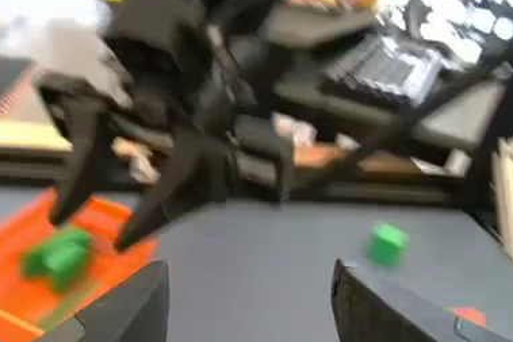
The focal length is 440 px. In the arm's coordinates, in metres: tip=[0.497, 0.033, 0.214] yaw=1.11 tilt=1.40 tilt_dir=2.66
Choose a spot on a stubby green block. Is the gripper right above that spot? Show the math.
Stubby green block: pixel (389, 239)
Going straight down, the gripper lands: below the image
Offset right in the image ≈ 0.195 m
Offset up in the image ≈ 0.298 m
Image right, in the arm's axes = (cos(yaw), sin(yaw)) = (cos(1.11), sin(1.11)) = (0.445, 0.896)
Image up, in the arm's axes = (-sin(yaw), cos(yaw)) = (-0.896, 0.445)
Move = offset right × image right + offset up × image up = 0.195 × (0.445, 0.896) + 0.298 × (-0.896, 0.445) = (-0.180, 0.307) m
Goal = tip + move = (0.497, 0.033) + (-0.180, 0.307) = (0.317, 0.340) m
Distance to move = √((-0.180)² + 0.307²) = 0.356 m
Lined up (within 0.02 m)? 0.356 ≥ 0.02, so no
